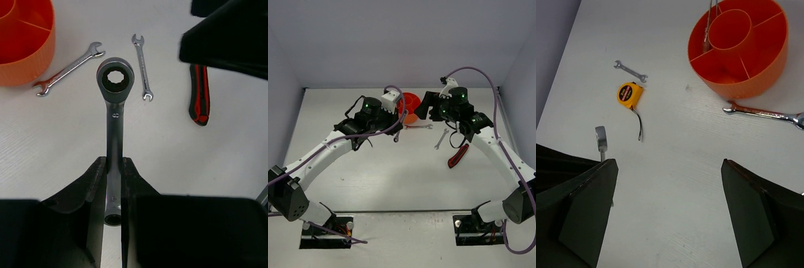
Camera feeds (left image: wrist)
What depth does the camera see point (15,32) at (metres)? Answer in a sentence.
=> The distance from the camera to point (15,32) is 0.274 metres.
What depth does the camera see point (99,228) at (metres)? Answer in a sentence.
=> The distance from the camera to point (99,228) is 0.109 metres.
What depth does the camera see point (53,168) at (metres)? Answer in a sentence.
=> The distance from the camera to point (53,168) is 0.338 metres.
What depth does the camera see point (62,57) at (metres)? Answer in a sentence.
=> The distance from the camera to point (62,57) is 0.373 metres.
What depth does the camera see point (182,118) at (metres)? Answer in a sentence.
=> The distance from the camera to point (182,118) is 0.425 metres.
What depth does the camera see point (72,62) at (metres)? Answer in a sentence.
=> The distance from the camera to point (72,62) is 0.378 metres.
